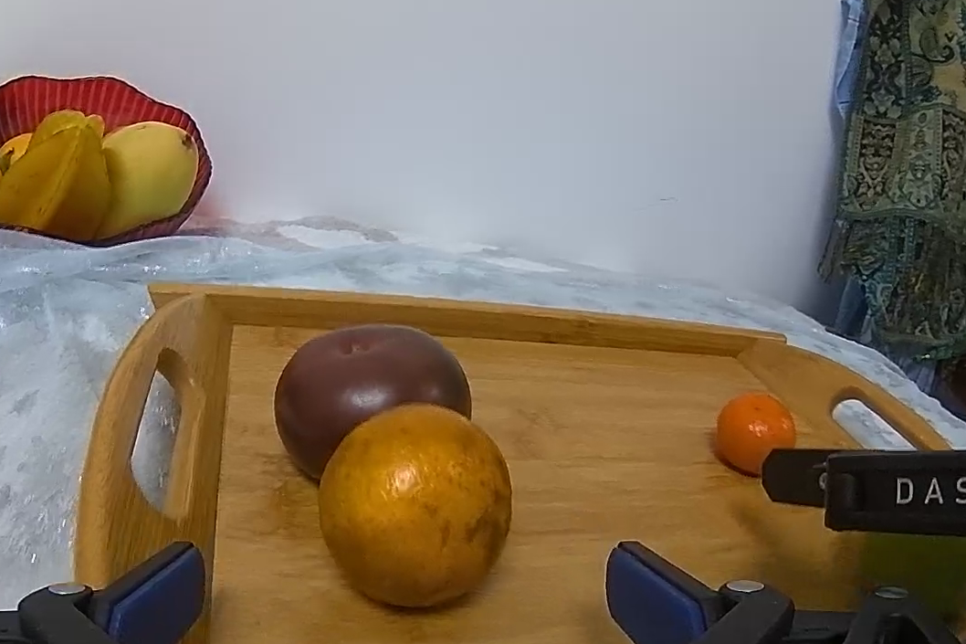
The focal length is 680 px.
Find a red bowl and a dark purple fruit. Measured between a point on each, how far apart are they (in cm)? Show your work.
Red bowl: pixel (10, 110), depth ≈ 47.6 cm
Dark purple fruit: pixel (350, 374), depth ≈ 21.3 cm
Difference across the image ≈ 39.7 cm
Depth difference = 47.6 - 21.3 = 26.3 cm
Total distance = √(difference across the image² + depth difference²) = √(39.7² + 26.3²) = 47.6 cm
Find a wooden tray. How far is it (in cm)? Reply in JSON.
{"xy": [598, 411], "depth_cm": 30.7}
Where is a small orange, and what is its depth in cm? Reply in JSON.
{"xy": [756, 423], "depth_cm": 26.7}
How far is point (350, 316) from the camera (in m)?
0.340
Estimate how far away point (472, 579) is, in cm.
17.3
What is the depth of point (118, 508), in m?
0.163
